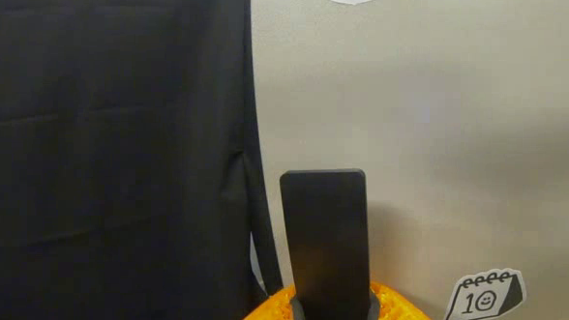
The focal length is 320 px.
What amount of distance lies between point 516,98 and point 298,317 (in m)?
0.14

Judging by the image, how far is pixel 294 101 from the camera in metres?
0.15

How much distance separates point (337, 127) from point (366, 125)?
0.01 m

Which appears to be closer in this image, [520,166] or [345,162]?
[520,166]

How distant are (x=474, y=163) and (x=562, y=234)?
0.06 m

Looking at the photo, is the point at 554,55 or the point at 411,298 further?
the point at 411,298

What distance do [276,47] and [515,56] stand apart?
12.0 centimetres

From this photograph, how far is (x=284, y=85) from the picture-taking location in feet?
0.51

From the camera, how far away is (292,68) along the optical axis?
6.01 inches

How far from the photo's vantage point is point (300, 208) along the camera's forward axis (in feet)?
0.37

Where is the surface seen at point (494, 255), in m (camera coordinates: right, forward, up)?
(0.094, 0.112, -0.052)

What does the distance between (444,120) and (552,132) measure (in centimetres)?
5.1

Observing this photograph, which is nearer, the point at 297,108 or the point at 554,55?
the point at 554,55

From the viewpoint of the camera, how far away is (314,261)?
113mm

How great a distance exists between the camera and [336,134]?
0.14 metres

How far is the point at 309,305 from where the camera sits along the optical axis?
0.380ft

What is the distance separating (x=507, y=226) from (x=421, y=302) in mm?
63

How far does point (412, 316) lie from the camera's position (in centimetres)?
9.6

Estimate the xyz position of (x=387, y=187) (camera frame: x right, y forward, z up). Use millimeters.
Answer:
(47, 135, -14)

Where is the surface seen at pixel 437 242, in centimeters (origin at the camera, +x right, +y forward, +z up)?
(6.9, 12.5, -4.4)

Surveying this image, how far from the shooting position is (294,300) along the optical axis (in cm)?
11.8
